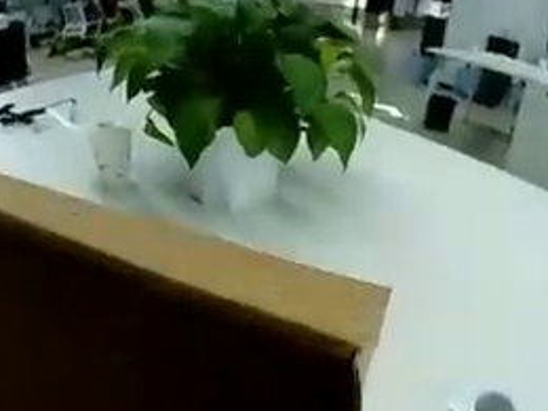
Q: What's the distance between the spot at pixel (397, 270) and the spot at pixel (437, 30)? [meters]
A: Approximately 5.314 m
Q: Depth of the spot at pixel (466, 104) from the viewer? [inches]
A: Approximately 155.3 in
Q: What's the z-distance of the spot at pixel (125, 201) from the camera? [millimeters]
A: Approximately 641 mm
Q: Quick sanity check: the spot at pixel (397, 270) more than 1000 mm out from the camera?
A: Nope
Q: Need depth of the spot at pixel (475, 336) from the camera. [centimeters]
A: Approximately 41.4 cm
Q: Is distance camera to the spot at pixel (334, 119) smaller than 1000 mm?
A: Yep
